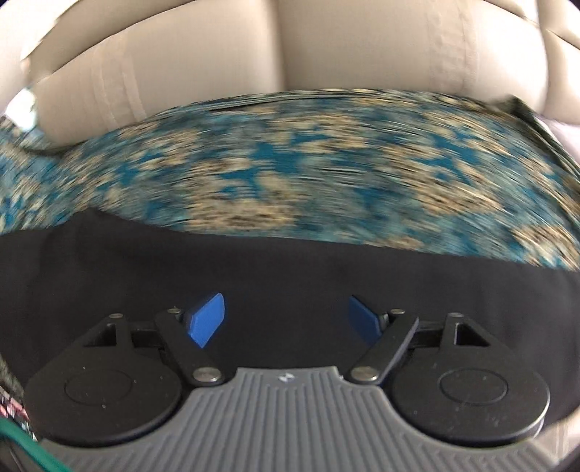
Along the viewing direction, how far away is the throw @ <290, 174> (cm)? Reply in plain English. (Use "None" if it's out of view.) 28.0 centimeters.
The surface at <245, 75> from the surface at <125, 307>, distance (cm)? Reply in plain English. Estimated: 41.5 centimeters.
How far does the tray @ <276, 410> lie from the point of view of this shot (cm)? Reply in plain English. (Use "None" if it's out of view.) None
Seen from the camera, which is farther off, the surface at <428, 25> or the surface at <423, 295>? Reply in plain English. I'd go with the surface at <428, 25>.
